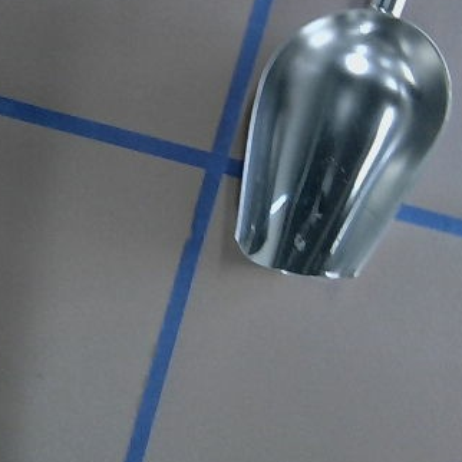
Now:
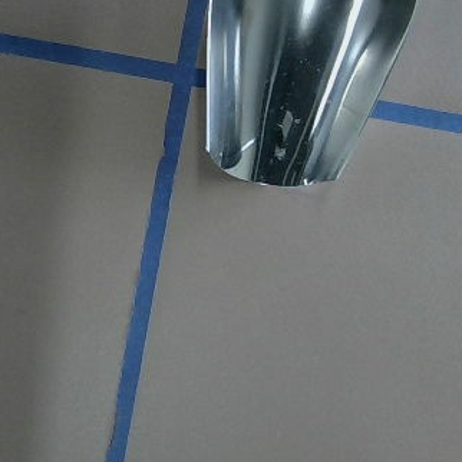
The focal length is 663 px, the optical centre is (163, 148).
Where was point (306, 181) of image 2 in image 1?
[327, 272]
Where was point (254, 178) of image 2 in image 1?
[275, 265]
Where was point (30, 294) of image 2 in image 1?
[51, 360]
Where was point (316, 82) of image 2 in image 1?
[343, 183]
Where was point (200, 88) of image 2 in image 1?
[231, 176]
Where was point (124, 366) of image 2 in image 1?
[134, 436]
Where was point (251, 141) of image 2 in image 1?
[277, 231]
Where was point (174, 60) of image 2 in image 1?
[209, 149]
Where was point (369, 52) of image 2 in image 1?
[395, 163]
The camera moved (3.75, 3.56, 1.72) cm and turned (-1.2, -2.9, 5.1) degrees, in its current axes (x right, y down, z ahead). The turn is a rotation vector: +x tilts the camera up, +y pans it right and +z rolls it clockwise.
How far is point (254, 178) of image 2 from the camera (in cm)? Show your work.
In image 1: (275, 265)
Lens distortion: small
With the camera's turn undone = (275, 265) rotated by (1.2, 2.9, -5.1) degrees = (319, 240)
Shift in x = 319 − 254 = 65 px
Pixels from centre = 319 − 163 = 156 px
Depth = (focal length × move right − pixels from centre × move ahead) / shift = (663 × 3.75 − 156 × 1.72) / 65 = (2486.25 − 268.32) / 65 = 2217.93 / 65 = 34.1 cm
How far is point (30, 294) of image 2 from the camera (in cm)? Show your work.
In image 1: (51, 360)
Lens distortion: small
With the camera's turn undone = (51, 360) rotated by (1.2, 2.9, -5.1) degrees = (104, 351)
Shift in x = 104 − 30 = 74 px
Pixels from centre = 104 − 163 = -59 px
Depth = (focal length × move right − pixels from centre × move ahead) / shift = (663 × 3.75 − (-59) × 1.72) / 74 = (2486.25 − (-101.48)) / 74 = 2587.73 / 74 = 35.0 cm
